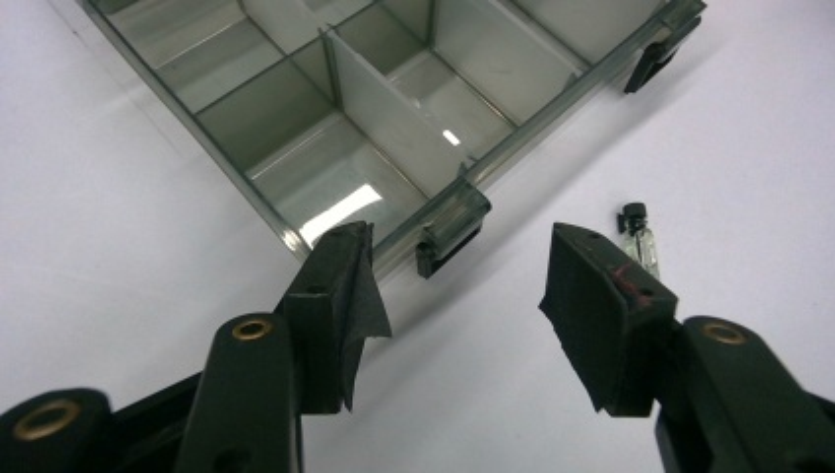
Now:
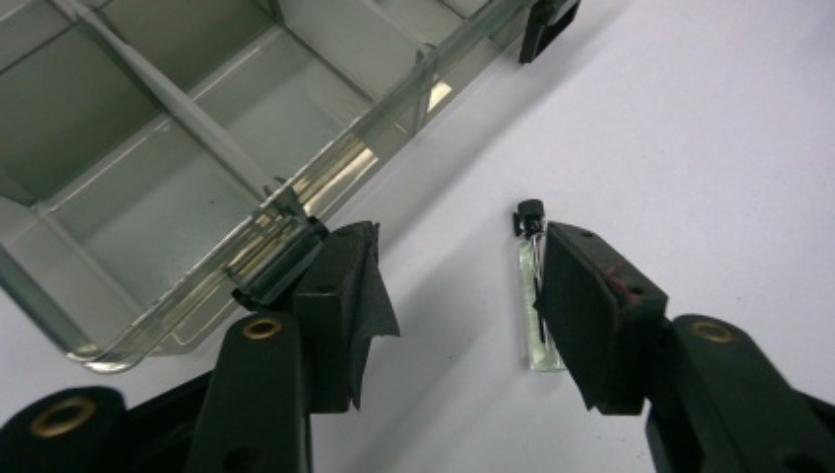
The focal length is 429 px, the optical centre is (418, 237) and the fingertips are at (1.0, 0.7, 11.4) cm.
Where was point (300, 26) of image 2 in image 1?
[447, 51]
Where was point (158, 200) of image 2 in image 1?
[331, 178]
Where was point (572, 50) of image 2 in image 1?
[667, 84]
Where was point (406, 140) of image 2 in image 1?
[531, 148]
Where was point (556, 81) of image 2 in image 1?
[654, 109]
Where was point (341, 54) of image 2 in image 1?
[482, 74]
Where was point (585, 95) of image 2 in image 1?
[679, 122]
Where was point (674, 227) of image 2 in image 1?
[756, 238]
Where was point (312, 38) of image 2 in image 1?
[456, 60]
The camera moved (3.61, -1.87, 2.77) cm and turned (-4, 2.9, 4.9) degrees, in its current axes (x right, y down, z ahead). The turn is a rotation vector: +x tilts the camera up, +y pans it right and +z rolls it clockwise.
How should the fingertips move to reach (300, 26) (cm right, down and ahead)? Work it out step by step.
In image 1: (447, 51)
Lens distortion: small
With the camera's turn undone = (447, 51) rotated by (4, -2.9, -4.9) degrees = (408, 14)
Shift in x = 408 − 300 = 108 px
Pixels from centre = 408 − 418 = -10 px
Depth = (focal length × move right − pixels from centre × move ahead) ÷ shift = (429 × 3.61 − (-10) × 2.77) ÷ 108 = (1548.69 − (-27.7)) ÷ 108 = 1576.39 ÷ 108 = 14.6 cm
Right of the camera = (x − centre x) × depth ÷ focal length = (300 − 418) × 14.6 ÷ 429 = -4.0 cm
Down from the camera = (y − centre y) × depth ÷ focal length = (26 − 237) × 14.6 ÷ 429 = -7.2 cm
From the fingertips = (right, down, depth) − fingertips = (-4.0, -7.2, 14.6) − (1.0, 0.7, 11.4) = (-5.0, -7.9, 3.2) cm
Is that point where the fingertips would close? no
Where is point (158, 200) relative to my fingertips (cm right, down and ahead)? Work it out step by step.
In image 1: (331, 178)
Lens distortion: small
With the camera's turn undone = (331, 178) rotated by (4, -2.9, -4.9) degrees = (301, 155)
Shift in x = 301 − 158 = 143 px
Pixels from centre = 301 − 418 = -117 px
Depth = (focal length × move right − pixels from centre × move ahead) ÷ shift = (429 × 3.61 − (-117) × 2.77) ÷ 143 = (1548.69 − (-324.09)) ÷ 143 = 1872.78 ÷ 143 = 13.1 cm
Right of the camera = (x − centre x) × depth ÷ focal length = (158 − 418) × 13.1 ÷ 429 = -7.9 cm
Down from the camera = (y − centre y) × depth ÷ focal length = (200 − 237) × 13.1 ÷ 429 = -1.1 cm
From the fingertips = (right, down, depth) − fingertips = (-7.9, -1.1, 13.1) − (1.0, 0.7, 11.4) = (-8.9, -1.8, 1.7) cm
Is that point where the fingertips would close? no
